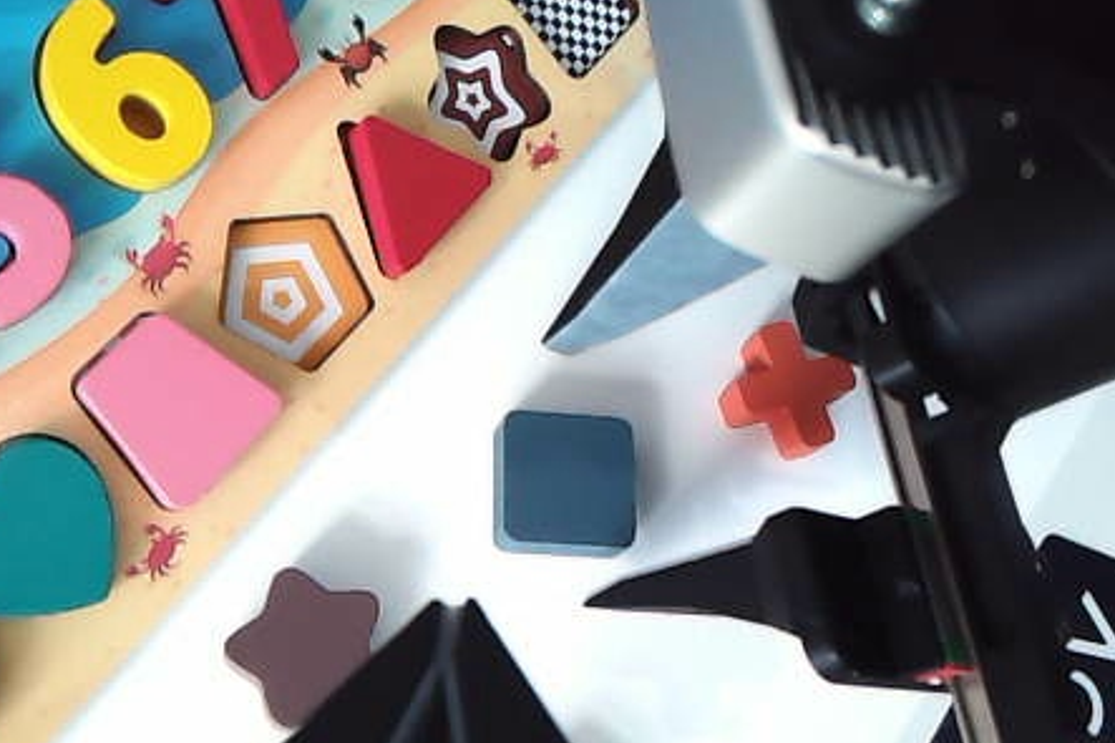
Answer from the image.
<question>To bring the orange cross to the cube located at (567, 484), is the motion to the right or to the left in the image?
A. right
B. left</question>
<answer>B</answer>
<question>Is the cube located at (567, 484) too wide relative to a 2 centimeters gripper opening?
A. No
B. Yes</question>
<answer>B</answer>
